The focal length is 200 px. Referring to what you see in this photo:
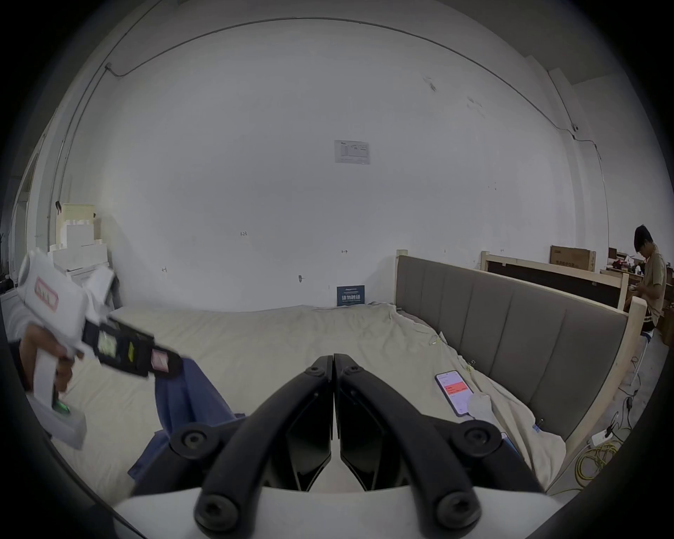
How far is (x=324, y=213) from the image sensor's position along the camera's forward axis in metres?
1.151

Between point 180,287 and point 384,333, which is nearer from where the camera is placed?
point 384,333

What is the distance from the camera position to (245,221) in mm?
1091

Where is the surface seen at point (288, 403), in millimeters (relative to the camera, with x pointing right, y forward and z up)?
(-18, 61, -49)

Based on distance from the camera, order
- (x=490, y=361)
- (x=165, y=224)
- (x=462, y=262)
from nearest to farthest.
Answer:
(x=490, y=361), (x=165, y=224), (x=462, y=262)

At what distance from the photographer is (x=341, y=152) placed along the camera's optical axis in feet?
3.625

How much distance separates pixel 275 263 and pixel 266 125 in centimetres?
90.2

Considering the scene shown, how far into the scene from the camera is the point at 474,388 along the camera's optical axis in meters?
0.395

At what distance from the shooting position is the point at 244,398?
16.75 inches

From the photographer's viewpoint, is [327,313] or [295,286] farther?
[295,286]

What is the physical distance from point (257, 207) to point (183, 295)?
789 mm

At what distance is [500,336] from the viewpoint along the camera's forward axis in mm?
396

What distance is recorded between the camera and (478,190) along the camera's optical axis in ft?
4.172

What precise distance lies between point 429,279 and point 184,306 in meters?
1.488

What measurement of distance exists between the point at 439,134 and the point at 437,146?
0.401 ft

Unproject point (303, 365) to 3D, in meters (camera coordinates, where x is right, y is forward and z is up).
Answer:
(-0.110, 0.599, -0.310)

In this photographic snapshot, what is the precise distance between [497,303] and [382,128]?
125.6 cm

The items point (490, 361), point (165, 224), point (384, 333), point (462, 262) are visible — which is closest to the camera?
point (490, 361)

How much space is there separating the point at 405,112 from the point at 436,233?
0.934 metres

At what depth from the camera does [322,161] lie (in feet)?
3.608

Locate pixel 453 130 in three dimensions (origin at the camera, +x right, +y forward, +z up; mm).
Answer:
(939, 1170, 1130)

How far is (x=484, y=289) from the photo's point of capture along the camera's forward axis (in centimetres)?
47.9
